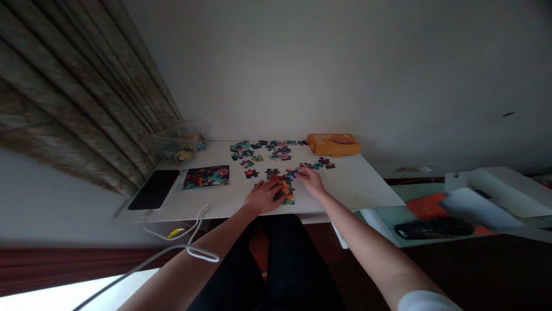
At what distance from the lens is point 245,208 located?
15.20 inches

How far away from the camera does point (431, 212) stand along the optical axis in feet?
2.17

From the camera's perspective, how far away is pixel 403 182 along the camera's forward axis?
3.835 ft

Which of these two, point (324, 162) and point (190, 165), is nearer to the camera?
point (190, 165)

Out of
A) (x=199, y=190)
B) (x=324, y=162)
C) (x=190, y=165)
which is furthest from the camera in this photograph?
(x=324, y=162)

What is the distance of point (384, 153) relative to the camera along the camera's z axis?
3.875ft

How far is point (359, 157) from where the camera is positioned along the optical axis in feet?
2.17

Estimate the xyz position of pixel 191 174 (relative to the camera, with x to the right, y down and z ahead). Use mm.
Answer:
(-322, 95, 516)

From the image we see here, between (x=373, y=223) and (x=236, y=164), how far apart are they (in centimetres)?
76.6

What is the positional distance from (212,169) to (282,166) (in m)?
0.28

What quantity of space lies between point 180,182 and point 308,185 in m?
0.45

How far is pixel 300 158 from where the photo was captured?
627mm

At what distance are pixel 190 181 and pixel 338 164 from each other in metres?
0.60

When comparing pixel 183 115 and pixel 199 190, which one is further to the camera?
pixel 183 115

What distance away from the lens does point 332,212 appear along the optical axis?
36.5 centimetres

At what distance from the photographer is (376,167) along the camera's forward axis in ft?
3.86

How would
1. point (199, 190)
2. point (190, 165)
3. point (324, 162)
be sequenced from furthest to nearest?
point (324, 162) → point (190, 165) → point (199, 190)

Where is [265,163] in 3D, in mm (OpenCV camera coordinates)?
(-47, 44, 583)

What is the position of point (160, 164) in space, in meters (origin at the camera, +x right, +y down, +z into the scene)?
(-0.457, 0.048, 0.534)

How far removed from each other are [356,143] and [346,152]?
80 mm

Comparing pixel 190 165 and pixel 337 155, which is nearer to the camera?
pixel 190 165

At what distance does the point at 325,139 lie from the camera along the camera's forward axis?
0.66m

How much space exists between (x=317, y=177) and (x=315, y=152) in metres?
0.22
